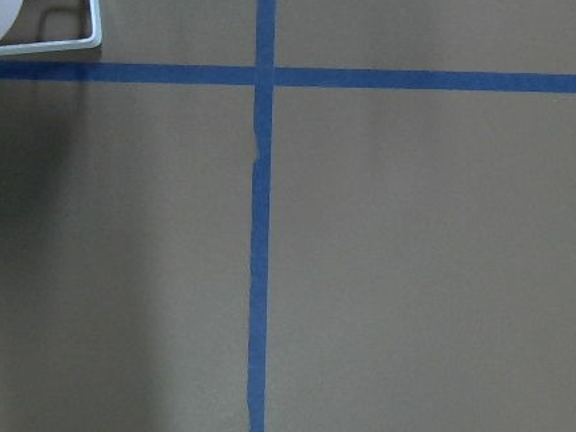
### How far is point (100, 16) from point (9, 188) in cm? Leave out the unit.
10.2

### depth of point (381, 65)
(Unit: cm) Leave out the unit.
32.9

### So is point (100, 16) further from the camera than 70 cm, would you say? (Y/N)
N

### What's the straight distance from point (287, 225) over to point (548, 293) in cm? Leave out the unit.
15.0

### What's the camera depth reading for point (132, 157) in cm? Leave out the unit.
32.4

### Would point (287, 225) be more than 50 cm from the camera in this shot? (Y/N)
N

